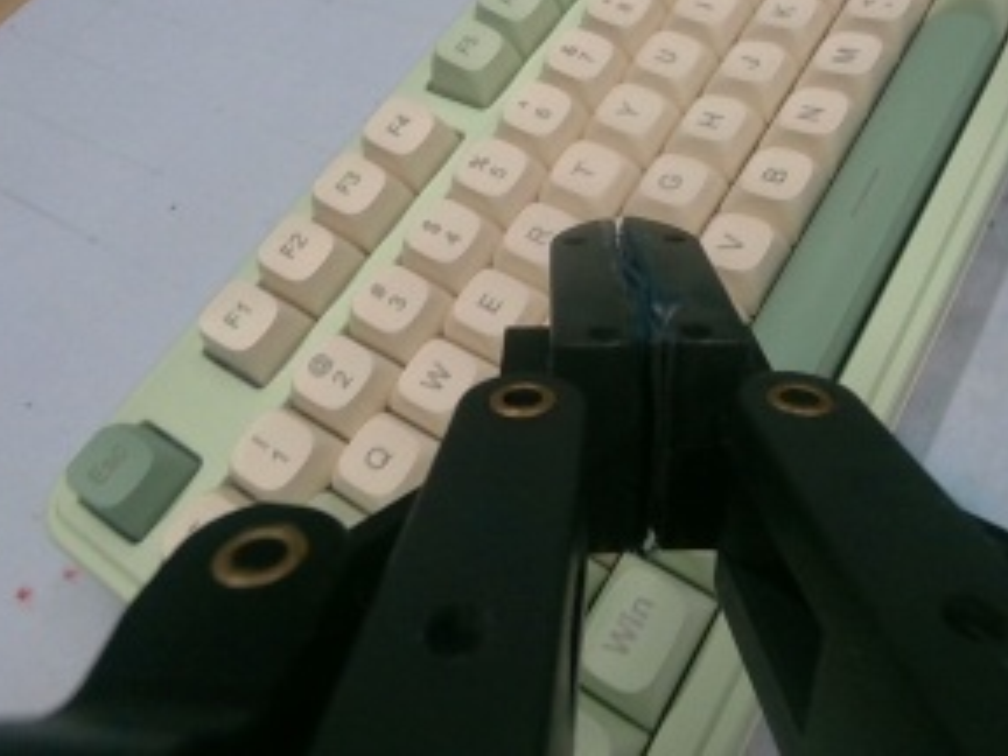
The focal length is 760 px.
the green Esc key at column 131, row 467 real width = 2 centimeters
